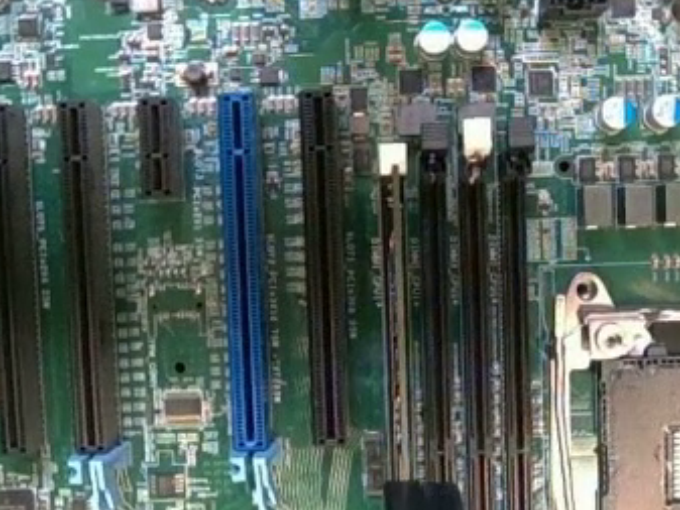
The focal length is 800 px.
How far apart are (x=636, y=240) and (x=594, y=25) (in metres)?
0.057

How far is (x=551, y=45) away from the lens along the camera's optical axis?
0.677ft

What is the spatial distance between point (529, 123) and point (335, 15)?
2.34 inches

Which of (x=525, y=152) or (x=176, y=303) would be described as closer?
(x=525, y=152)

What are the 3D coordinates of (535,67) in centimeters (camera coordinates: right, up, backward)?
(5.1, 4.9, -20.7)

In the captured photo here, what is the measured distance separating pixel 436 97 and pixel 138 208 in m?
0.084

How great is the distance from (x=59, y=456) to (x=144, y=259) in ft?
0.191

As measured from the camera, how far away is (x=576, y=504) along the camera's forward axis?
0.206m

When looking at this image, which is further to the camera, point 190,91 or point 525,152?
point 190,91

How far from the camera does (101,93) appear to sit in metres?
0.211

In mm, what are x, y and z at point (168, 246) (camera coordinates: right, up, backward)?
(-45, 2, -212)

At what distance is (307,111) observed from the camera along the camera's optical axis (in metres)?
0.199

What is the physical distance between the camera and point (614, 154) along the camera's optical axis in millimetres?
206

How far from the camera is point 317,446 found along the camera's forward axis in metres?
0.204

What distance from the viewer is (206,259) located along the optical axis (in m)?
0.211

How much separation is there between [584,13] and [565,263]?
6.3cm

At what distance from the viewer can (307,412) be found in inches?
8.30

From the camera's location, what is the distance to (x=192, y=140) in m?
0.211

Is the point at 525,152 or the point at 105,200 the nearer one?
the point at 525,152

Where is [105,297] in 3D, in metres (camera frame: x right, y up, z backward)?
(-0.061, -0.011, -0.209)

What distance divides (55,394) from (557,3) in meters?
0.165
